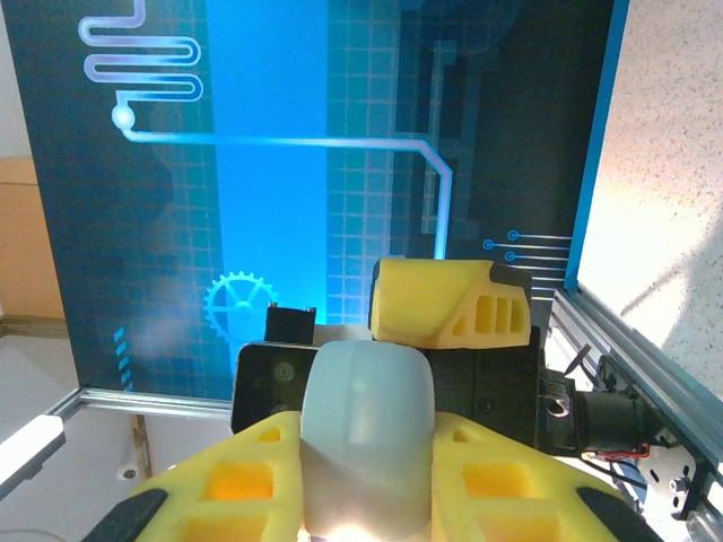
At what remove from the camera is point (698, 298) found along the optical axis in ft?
1.304

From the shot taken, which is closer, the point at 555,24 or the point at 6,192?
the point at 555,24

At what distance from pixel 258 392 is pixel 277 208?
0.612m

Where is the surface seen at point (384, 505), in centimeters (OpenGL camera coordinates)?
(0.4, -3.8, -7.3)

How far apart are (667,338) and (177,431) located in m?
3.164

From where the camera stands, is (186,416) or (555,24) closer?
(555,24)

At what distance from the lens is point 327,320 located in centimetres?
82.3

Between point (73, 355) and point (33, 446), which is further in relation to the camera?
point (73, 355)

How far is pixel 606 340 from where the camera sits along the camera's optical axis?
56.6 centimetres

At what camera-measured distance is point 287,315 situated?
0.205 meters

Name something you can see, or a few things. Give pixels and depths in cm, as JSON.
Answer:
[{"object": "case", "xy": [367, 434], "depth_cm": 7.5}]

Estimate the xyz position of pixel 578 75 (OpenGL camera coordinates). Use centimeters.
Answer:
(32.7, 30.4, -66.3)

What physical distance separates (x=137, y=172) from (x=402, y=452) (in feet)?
2.720

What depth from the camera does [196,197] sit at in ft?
2.539

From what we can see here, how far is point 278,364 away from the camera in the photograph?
19.0cm

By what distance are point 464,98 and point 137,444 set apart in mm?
3292

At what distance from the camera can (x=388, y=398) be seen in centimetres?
7.8

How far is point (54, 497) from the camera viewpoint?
2537 millimetres
